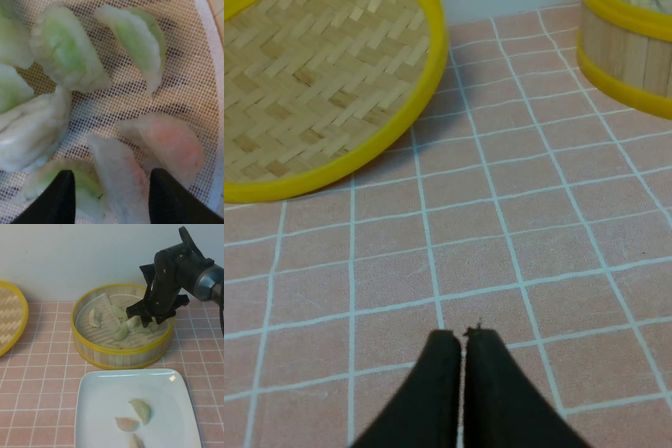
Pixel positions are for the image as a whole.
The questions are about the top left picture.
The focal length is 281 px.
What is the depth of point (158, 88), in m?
0.141
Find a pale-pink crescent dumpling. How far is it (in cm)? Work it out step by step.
Location: (125, 177)
Endpoints: (102, 185), (143, 170)
Apparent span = √((143 - 102)² + (185 - 170)²) = 44 px
Real span ≈ 2.0 cm
Distance = focal length · real span / apparent span = 281 · 2.0 / 44 = 12.8 cm
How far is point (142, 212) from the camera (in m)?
0.124
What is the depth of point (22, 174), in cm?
14.3
